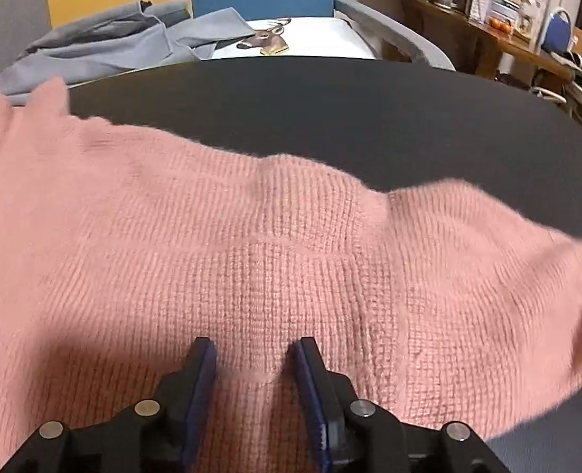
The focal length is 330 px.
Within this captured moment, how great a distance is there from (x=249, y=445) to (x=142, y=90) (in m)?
0.30

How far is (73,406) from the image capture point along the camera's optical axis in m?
0.09

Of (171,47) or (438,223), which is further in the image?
(171,47)

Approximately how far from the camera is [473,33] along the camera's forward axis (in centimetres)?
70.0

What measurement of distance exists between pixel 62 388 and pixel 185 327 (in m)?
0.06

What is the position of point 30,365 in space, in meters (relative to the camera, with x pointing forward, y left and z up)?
(0.095, 0.107, -0.053)

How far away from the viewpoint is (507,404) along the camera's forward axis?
96 mm

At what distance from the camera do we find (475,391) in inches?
4.00

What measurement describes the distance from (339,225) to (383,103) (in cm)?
16.7

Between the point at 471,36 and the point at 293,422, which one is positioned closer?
the point at 293,422

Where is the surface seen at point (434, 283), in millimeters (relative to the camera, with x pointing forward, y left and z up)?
(135, -65, -20)

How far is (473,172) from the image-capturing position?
0.685ft

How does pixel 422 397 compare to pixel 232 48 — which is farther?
pixel 232 48

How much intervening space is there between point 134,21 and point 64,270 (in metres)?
0.68

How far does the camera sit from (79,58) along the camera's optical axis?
1.626 feet

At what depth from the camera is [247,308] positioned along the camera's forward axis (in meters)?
0.12

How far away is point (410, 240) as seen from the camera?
0.15 metres
